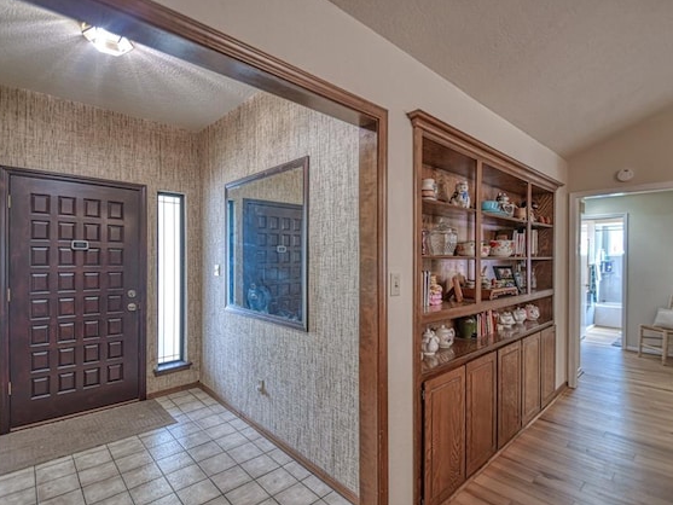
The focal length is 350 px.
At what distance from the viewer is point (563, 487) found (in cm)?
220

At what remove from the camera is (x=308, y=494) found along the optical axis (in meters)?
2.12

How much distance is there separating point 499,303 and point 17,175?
3.95 metres

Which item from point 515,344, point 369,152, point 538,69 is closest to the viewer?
point 369,152

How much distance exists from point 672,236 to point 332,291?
5.64 metres

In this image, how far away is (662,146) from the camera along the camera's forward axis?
3.37 meters

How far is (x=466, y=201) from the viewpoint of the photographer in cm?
240

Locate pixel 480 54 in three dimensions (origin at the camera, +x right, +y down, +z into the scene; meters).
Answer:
(0.80, -1.09, 1.97)

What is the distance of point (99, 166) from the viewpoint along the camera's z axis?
3.23 m

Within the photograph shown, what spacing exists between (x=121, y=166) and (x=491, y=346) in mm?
3544

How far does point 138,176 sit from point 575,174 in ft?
14.8

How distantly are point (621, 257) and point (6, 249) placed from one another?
27.3 feet

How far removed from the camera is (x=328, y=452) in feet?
7.29

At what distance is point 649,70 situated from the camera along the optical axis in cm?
256

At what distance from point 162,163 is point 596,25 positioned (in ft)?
11.8

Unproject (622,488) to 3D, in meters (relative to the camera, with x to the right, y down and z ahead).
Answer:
(1.77, 1.46, 2.20)

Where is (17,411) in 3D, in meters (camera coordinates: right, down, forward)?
(-2.58, 1.28, 2.85)

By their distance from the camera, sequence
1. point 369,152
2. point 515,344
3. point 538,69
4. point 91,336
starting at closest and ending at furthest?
point 369,152, point 538,69, point 515,344, point 91,336

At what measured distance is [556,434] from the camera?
9.32 feet

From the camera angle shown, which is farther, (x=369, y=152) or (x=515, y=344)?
(x=515, y=344)

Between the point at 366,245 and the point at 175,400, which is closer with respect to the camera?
the point at 366,245

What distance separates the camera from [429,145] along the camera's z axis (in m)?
2.07
